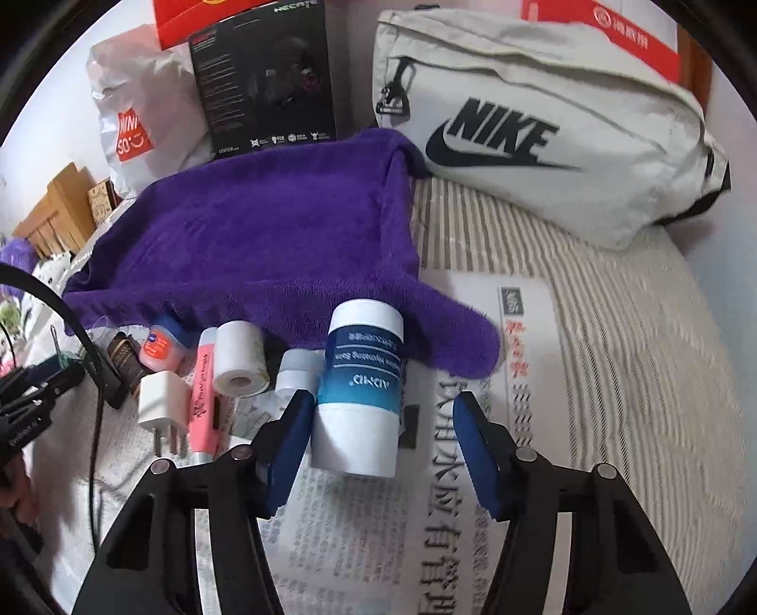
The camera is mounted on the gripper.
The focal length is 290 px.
The white-and-blue cylindrical balm bottle less wide than 1.4 cm? (yes/no)
Answer:
no
Pick the farther one: the grey Nike bag or the white plug.
Answer:
grey Nike bag
I need to know which of the white-and-blue cylindrical balm bottle and the white roll @ (240, 374) is farther from the camera.
Answer:
white roll
